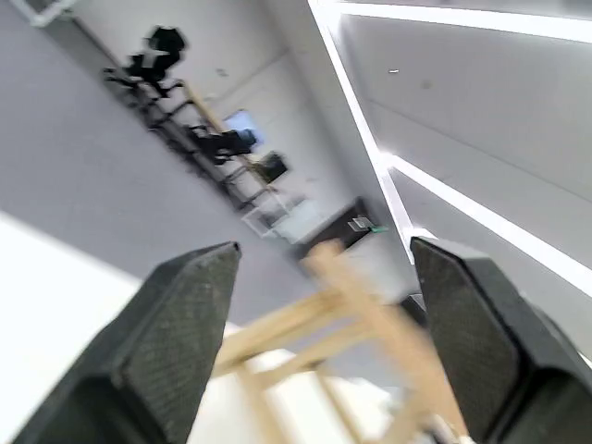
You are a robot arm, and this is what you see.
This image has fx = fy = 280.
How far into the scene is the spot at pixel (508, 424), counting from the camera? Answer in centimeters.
5.8

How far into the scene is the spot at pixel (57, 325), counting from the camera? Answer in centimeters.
25.7

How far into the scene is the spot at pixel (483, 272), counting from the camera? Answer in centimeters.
6.8

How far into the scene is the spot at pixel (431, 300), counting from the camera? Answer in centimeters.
8.1

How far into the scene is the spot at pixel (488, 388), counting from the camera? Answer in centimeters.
6.2

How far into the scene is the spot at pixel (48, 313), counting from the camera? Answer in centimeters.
25.6

